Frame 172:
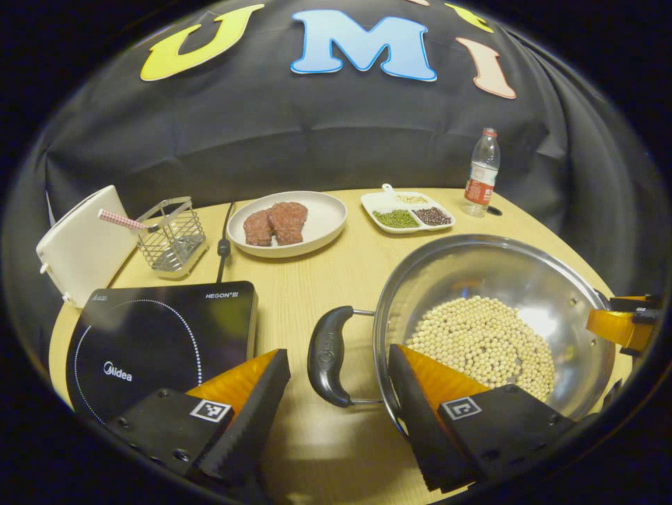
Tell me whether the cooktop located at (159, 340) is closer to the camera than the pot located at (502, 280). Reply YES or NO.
YES

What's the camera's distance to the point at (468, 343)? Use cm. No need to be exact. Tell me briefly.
About 18cm.

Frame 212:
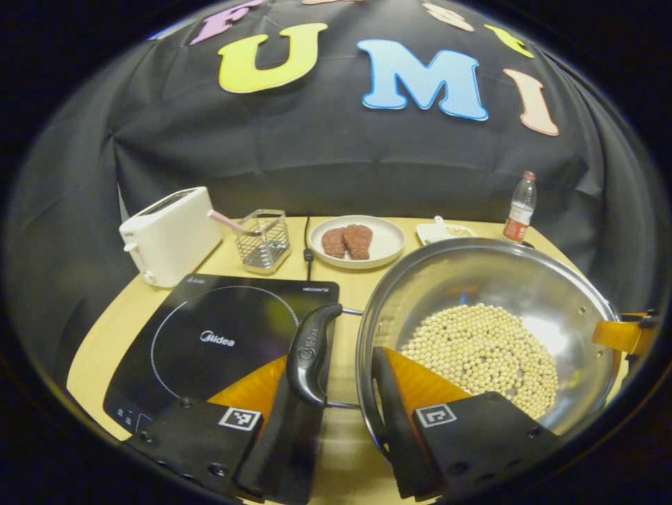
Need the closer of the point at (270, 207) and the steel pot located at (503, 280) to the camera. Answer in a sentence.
The steel pot located at (503, 280) sits closer.

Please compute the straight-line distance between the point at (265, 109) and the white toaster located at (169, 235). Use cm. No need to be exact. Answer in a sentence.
My estimate is 46cm.

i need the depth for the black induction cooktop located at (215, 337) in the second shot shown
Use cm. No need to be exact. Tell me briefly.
Depth: 23cm.

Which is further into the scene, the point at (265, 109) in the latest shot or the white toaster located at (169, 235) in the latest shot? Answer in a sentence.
The point at (265, 109) in the latest shot is deeper.

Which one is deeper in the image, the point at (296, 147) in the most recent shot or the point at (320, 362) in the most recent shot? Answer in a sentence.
The point at (296, 147) in the most recent shot is more distant.

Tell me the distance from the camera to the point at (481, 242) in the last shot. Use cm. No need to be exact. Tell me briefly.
About 22cm from the camera.

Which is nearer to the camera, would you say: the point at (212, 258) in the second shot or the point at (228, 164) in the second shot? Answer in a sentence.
The point at (212, 258) in the second shot is closer.

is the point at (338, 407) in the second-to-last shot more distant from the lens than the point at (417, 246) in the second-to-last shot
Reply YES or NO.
NO

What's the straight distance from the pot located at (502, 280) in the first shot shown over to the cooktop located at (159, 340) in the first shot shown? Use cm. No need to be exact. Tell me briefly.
Straight line: 38cm.

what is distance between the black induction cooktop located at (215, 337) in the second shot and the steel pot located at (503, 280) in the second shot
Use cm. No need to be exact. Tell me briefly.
approx 37cm

